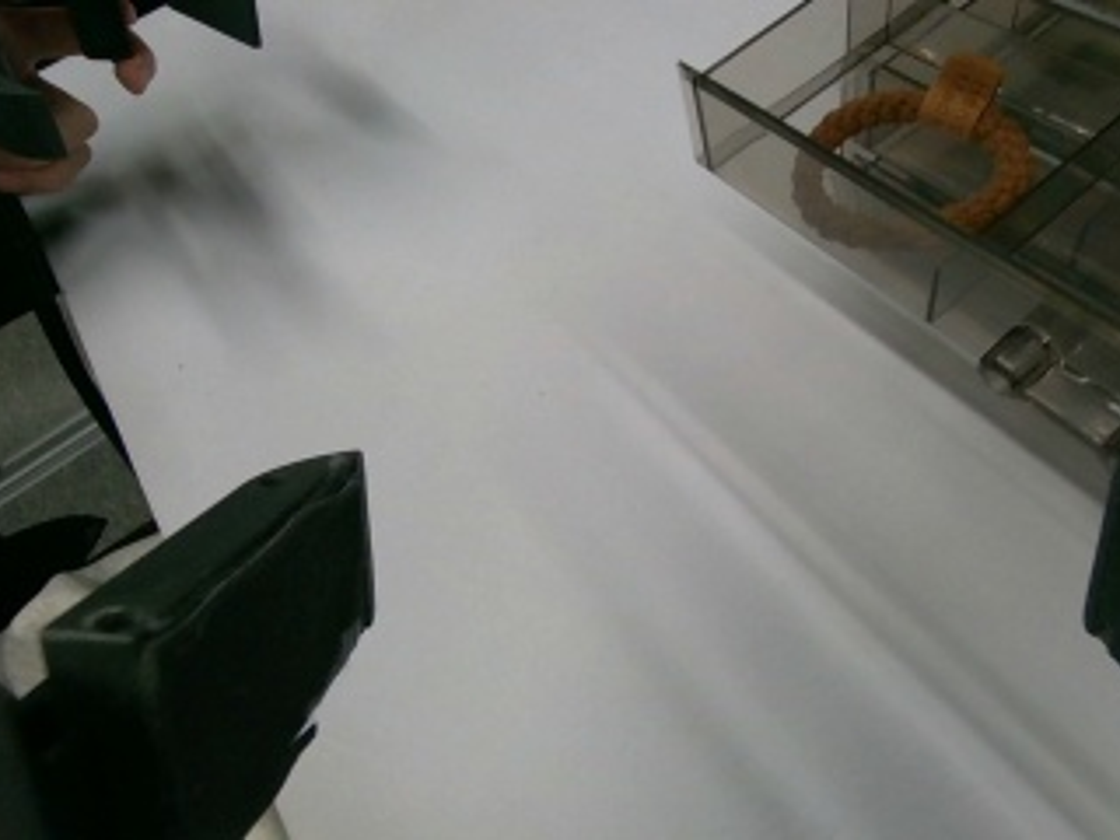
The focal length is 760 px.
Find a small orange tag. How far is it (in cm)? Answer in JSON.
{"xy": [964, 96], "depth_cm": 18.0}
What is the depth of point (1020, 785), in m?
0.176
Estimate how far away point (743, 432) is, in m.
0.239
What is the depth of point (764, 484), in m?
0.228
